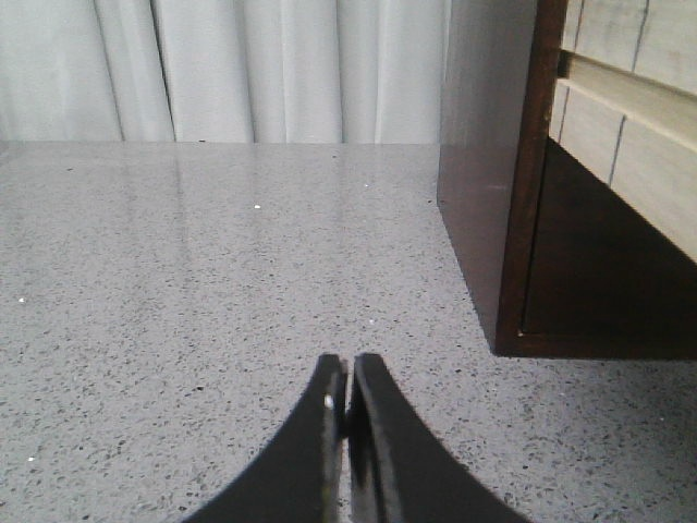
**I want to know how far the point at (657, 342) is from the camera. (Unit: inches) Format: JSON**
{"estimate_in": 10.8}

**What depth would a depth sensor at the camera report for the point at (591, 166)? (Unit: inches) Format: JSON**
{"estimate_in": 7.5}

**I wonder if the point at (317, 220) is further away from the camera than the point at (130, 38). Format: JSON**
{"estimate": false}

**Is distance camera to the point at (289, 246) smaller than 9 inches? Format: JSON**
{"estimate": false}

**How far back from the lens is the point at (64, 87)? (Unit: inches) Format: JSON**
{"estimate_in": 27.9}

